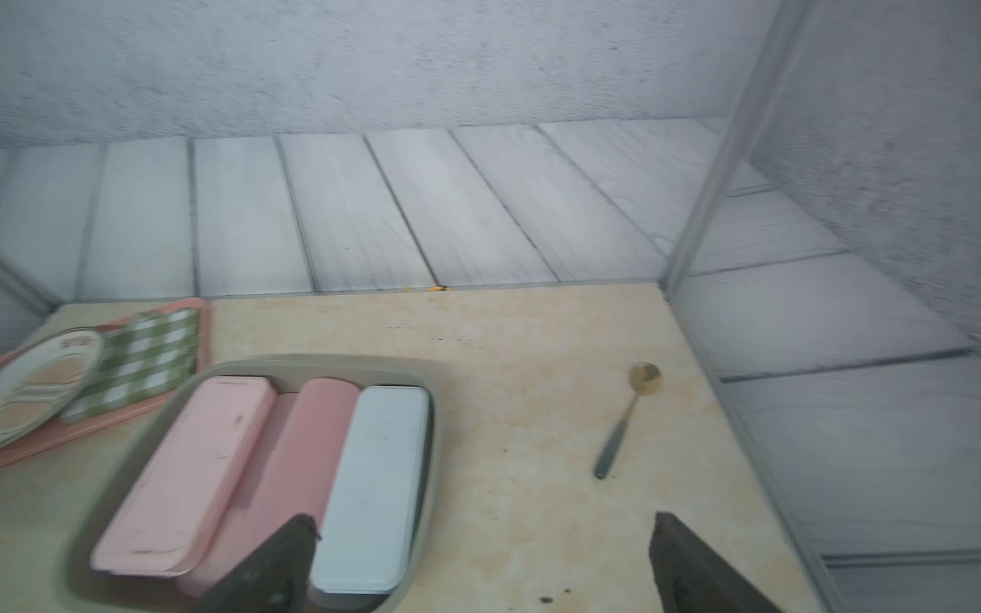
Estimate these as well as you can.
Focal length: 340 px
the dark teal handle fingertip range:
0.38m.
